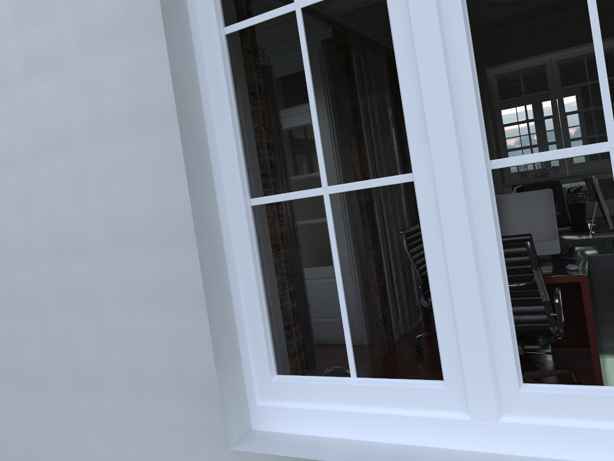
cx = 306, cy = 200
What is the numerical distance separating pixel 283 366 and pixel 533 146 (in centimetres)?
493

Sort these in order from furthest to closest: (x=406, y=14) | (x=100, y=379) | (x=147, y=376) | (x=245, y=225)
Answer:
(x=100, y=379), (x=147, y=376), (x=245, y=225), (x=406, y=14)

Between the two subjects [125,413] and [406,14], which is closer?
[406,14]

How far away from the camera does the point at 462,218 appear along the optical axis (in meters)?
1.33

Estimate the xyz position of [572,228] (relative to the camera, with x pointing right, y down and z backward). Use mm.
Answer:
(2488, 264, -4967)

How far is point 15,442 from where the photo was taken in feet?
8.39

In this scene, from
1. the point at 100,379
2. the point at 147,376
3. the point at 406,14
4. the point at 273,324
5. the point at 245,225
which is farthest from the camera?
the point at 273,324

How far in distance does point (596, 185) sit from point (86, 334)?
3.73m

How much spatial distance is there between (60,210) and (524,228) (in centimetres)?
274

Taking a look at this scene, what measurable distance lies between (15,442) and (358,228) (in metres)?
5.75

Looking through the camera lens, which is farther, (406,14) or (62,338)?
(62,338)

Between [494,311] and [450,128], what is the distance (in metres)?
0.47

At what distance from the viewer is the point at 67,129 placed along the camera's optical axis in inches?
87.0

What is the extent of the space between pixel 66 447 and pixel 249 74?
7.25ft

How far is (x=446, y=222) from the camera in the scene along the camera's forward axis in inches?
53.3

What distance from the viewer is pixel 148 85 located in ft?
6.49

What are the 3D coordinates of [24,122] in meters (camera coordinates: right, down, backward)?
(-1.24, -0.34, -2.34)

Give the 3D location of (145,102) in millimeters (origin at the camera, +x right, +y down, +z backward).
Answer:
(-606, -369, -1992)

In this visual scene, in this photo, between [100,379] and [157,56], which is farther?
[100,379]

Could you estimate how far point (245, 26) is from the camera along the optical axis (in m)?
1.64

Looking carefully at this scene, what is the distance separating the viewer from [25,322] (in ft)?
8.02

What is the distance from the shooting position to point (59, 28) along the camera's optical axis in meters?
2.19

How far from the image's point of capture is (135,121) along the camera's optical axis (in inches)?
79.6
